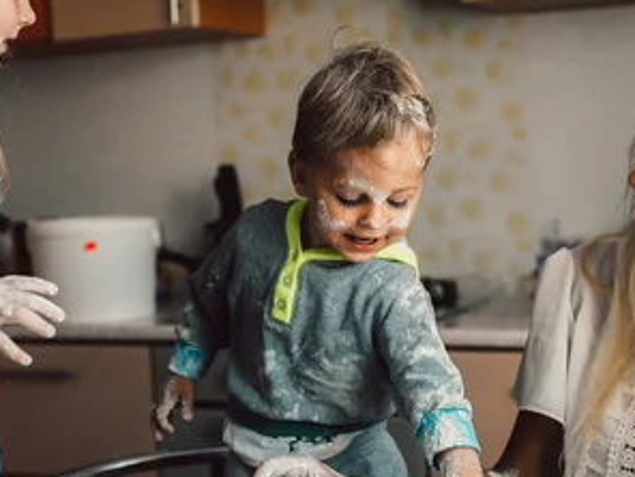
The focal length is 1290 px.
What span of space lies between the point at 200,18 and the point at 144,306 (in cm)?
67

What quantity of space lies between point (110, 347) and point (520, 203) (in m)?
1.00

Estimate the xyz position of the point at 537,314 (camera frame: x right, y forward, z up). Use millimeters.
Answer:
(263, 1544, -91)

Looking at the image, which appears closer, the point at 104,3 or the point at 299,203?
the point at 299,203

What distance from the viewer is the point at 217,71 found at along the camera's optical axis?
3307 mm

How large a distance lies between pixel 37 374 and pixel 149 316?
28 centimetres

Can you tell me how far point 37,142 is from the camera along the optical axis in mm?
3564

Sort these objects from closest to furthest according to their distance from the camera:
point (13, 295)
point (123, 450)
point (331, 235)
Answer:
point (13, 295)
point (331, 235)
point (123, 450)

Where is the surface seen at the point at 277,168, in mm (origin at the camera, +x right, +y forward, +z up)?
(-100, 3256, 176)

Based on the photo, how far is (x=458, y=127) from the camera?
10.1 ft

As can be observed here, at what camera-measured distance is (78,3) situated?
3063 mm

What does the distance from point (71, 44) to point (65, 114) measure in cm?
33

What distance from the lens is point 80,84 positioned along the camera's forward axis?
3487mm

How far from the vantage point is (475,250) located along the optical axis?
306 cm

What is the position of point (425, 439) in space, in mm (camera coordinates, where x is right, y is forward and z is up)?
(112, 1331, -208)

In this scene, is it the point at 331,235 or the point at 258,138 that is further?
the point at 258,138

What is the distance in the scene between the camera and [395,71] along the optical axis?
1.44 metres

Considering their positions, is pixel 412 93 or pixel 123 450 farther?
pixel 123 450

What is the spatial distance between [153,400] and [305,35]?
101 centimetres

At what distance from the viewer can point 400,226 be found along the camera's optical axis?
1464mm

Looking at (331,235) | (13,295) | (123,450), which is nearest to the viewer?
(13,295)

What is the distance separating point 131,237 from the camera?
2935mm

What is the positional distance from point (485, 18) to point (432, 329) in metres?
1.68
